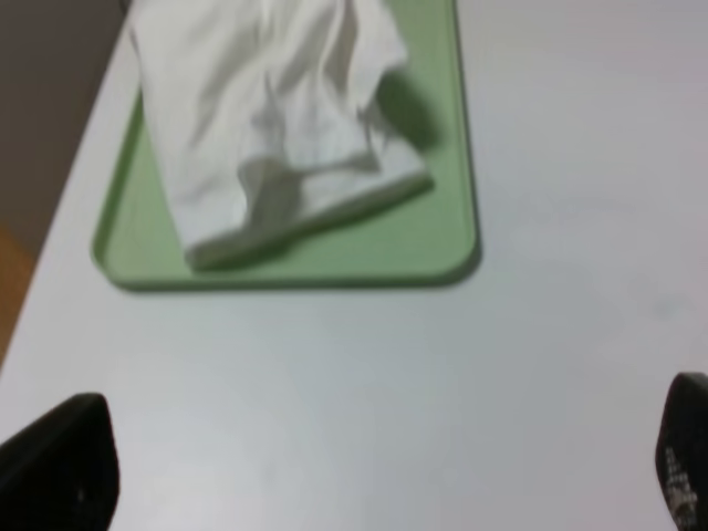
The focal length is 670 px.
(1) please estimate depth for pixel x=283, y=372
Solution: 352 millimeters.
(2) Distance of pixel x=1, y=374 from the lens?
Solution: 363 millimeters.
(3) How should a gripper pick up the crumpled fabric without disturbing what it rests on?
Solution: Pinch a raised fold gently and lift straight up.
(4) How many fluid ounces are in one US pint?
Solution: There are 16 US fluid ounces in one US pint.
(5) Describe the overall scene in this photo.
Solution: A crumpled piece of cloth lies on a shallow tray on a pale, smooth surface. Two dark gripper tips show at the lower left and right edges, and the surface between them is empty.
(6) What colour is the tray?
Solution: The tray is light green.
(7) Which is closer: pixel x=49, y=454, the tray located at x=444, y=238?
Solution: Pixel x=49, y=454.
